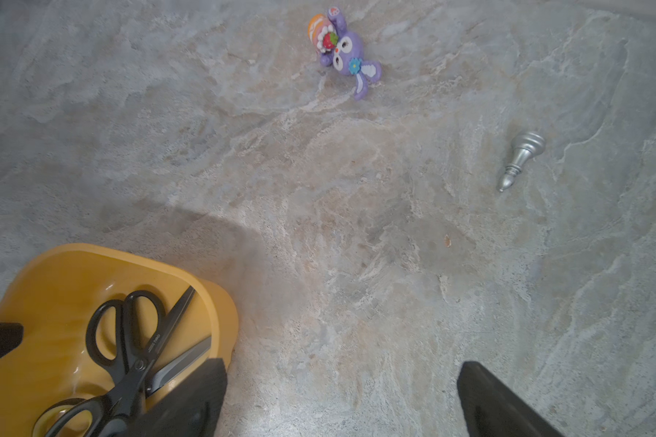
> Is the robot's tool lined up with the purple bunny toy at <342, 55>, allowing 0.05 metres of error? (Y/N)
N
> Find the depth of the purple bunny toy at <342, 55>. (Unit: meters) Digits only.
0.259
